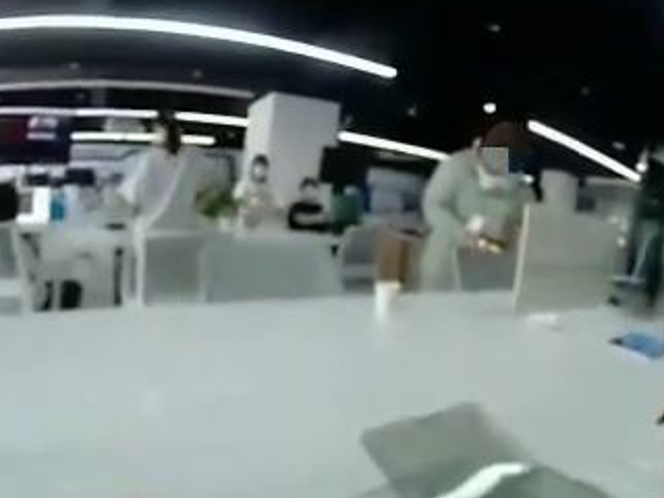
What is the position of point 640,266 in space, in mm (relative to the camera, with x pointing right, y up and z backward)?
(1547, -33, -1849)

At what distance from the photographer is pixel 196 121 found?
5954mm

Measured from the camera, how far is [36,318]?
37.39 inches

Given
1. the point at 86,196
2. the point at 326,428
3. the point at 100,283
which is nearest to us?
the point at 326,428

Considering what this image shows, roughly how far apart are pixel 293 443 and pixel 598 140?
18.569 ft

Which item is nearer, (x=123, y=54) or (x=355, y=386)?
(x=355, y=386)

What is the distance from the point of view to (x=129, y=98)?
17.060ft

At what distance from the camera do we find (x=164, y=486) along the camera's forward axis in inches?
15.23

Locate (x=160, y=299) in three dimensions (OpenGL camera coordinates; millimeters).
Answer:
(-739, -192, -1790)

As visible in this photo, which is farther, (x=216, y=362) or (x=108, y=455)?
(x=216, y=362)

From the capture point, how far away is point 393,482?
13.74 inches

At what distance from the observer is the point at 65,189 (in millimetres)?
5000

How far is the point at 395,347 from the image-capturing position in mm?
915

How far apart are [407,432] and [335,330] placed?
611mm

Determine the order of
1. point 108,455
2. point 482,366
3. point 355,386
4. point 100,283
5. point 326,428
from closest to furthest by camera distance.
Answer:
1. point 108,455
2. point 326,428
3. point 355,386
4. point 482,366
5. point 100,283

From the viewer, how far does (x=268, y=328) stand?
999 mm

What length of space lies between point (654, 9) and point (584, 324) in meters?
2.593

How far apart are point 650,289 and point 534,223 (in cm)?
108.9

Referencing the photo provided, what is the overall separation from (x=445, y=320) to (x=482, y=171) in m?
0.851

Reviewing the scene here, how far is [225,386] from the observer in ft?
2.151

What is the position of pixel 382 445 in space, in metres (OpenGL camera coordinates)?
(0.046, -0.185, -0.389)

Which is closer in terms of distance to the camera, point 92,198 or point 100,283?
point 100,283

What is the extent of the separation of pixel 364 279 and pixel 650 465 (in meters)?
2.906
